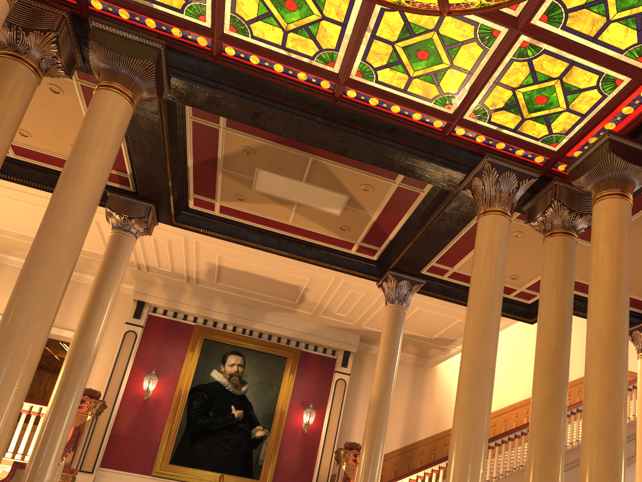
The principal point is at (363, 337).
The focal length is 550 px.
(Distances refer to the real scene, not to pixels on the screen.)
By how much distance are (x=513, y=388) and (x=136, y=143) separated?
11371 millimetres

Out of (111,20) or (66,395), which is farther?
(66,395)

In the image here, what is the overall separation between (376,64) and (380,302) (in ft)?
20.6

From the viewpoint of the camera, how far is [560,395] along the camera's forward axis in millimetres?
5391

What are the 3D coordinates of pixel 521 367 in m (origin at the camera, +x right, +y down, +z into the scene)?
(4.37, 0.81, 15.08)

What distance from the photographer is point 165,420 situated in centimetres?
1193

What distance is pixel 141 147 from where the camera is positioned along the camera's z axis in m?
6.65

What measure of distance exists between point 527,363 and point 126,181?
11189 millimetres

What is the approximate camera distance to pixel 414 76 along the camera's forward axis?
17.4 feet

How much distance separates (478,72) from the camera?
16.8 ft

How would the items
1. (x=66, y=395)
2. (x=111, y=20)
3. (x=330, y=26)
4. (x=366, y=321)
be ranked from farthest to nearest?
(x=366, y=321) → (x=66, y=395) → (x=111, y=20) → (x=330, y=26)

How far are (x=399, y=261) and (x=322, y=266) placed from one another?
55.0 inches

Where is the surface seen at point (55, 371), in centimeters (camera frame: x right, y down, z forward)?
(-918, 98, 1625)

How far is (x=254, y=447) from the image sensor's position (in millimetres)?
12295

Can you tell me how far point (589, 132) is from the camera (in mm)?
5550

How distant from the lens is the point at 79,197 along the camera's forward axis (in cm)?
459

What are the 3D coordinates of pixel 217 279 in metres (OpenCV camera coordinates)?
(-3.08, -1.23, 11.44)

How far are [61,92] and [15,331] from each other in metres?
3.70

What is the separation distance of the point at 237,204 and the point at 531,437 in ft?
17.9

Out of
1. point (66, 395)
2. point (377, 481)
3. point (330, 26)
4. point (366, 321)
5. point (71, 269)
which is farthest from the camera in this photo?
point (366, 321)

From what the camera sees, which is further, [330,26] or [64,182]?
[330,26]

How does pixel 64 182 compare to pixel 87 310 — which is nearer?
pixel 64 182

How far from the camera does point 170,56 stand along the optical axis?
17.7 ft
